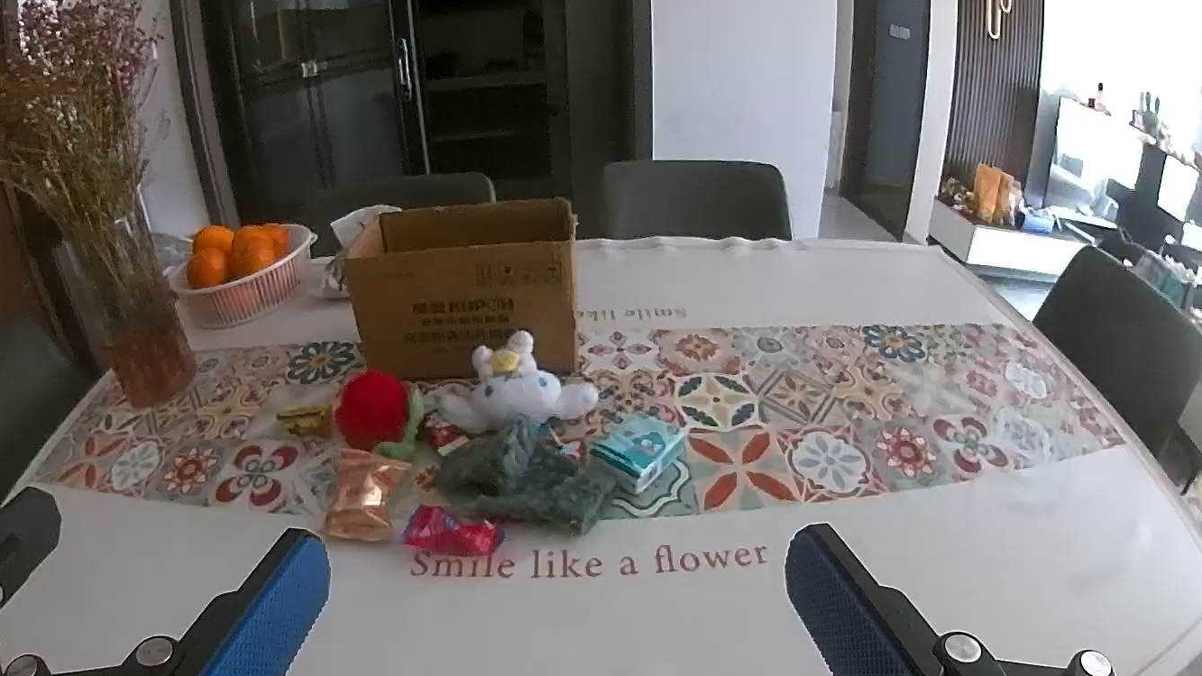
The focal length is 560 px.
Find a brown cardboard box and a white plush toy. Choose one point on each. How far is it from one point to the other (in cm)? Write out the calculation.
Brown cardboard box: at (439, 284), depth ≈ 53.7 cm
White plush toy: at (514, 386), depth ≈ 51.0 cm
Difference across the image ≈ 12.6 cm
Depth difference = 53.7 - 51.0 = 2.7 cm
Straight-line distance = √(difference across the image² + depth difference²) = √(12.6² + 2.7²) = 12.9 cm
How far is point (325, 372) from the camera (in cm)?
63.4
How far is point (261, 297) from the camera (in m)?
0.756
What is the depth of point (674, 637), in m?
0.346
